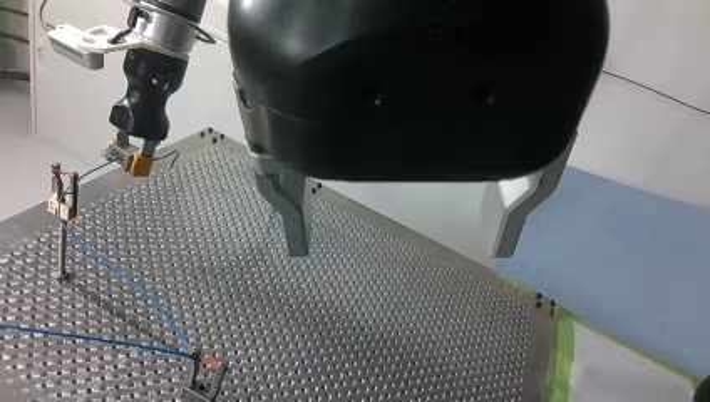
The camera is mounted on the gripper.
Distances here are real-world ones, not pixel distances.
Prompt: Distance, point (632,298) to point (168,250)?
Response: 988mm

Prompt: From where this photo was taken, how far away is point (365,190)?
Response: 1491mm

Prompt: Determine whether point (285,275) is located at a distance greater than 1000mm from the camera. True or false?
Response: false

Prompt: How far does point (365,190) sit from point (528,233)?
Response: 476mm

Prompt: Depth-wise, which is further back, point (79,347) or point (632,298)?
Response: point (632,298)

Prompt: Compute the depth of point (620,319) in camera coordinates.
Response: 1106mm

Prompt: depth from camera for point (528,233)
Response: 1254mm

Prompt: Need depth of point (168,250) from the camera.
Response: 777mm

